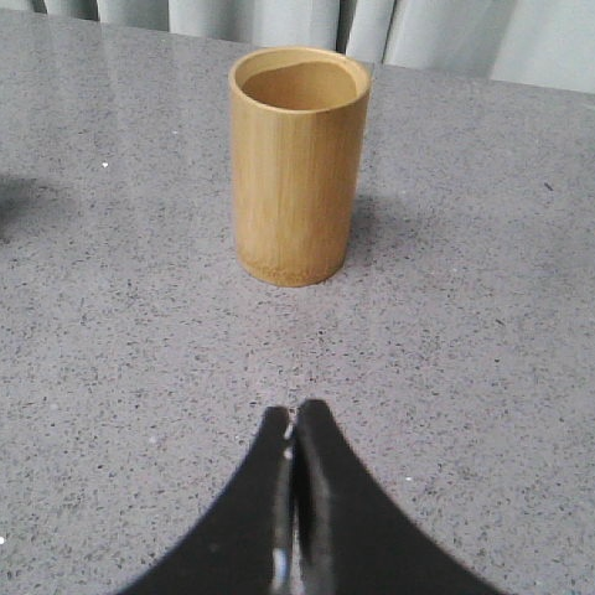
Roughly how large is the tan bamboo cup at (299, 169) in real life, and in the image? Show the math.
True span ≈ 14.8 cm
Edge pixels: (299, 47), (299, 285)
Span in pixels = 285 - 47 = 238 px
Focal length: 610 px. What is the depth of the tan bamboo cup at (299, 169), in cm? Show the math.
Depth = focal length * true span / span in pixels = 610 * 14.8 / 238 = 37.9 cm
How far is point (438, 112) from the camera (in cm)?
59.0
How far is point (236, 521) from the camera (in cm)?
7.6
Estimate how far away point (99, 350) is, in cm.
35.9
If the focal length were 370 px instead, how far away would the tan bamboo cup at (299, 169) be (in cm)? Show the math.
Depth = focal length * true span / span in pixels = 370 * 14.8 / 238 = 23.0 cm
